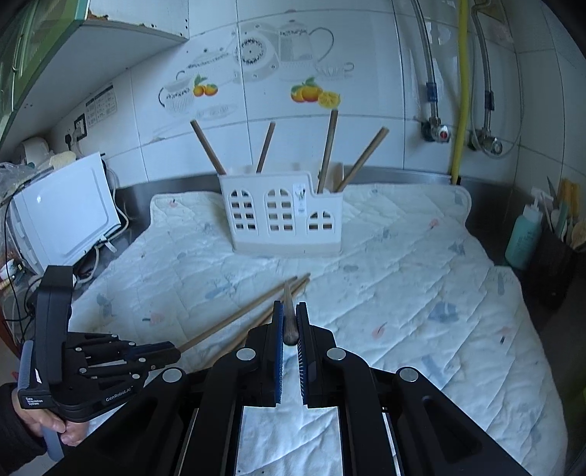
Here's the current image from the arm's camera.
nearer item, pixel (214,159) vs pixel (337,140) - Pixel (214,159).
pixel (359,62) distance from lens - 362 mm.
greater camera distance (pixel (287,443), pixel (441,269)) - Pixel (441,269).
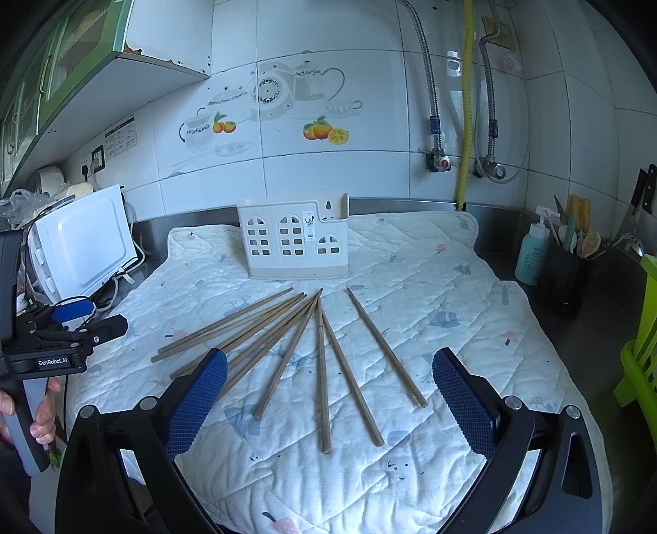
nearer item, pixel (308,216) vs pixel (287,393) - Pixel (287,393).
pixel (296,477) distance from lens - 158 mm.
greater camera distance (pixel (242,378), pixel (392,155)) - Pixel (392,155).
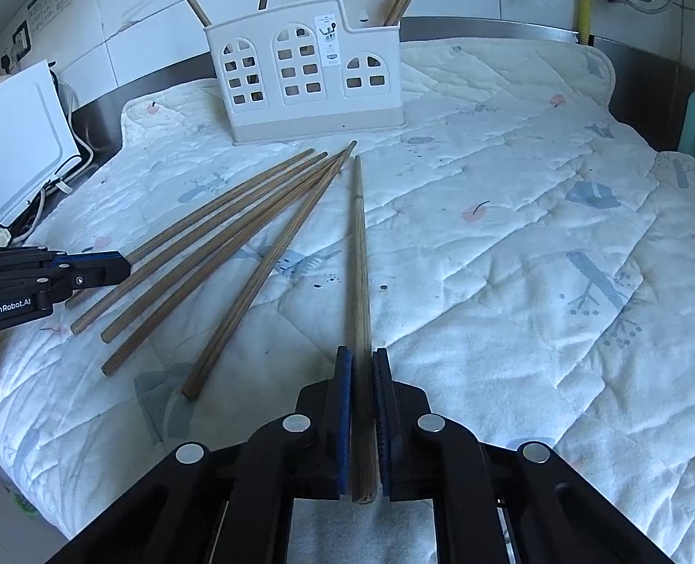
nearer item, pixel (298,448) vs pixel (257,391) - Pixel (298,448).
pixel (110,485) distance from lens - 99 mm.
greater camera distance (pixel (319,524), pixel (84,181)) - Pixel (84,181).
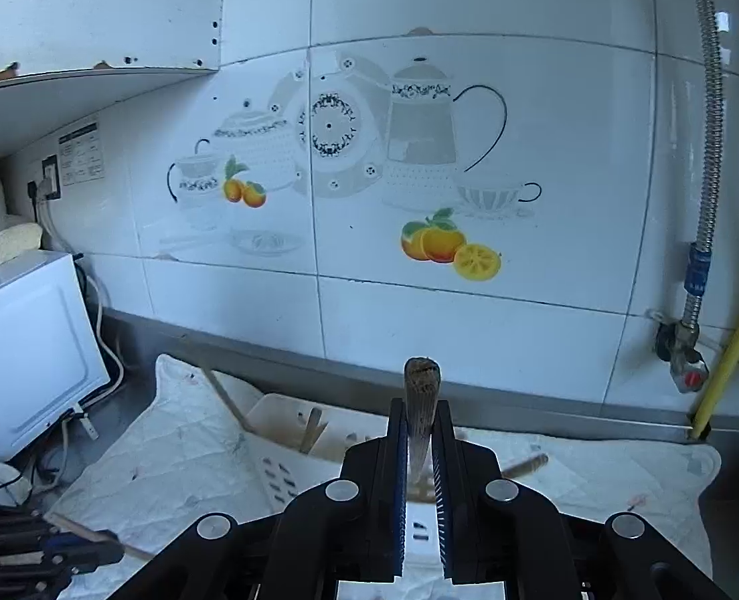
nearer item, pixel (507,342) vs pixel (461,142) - Pixel (461,142).
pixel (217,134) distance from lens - 441 mm.
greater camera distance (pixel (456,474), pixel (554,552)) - Pixel (456,474).
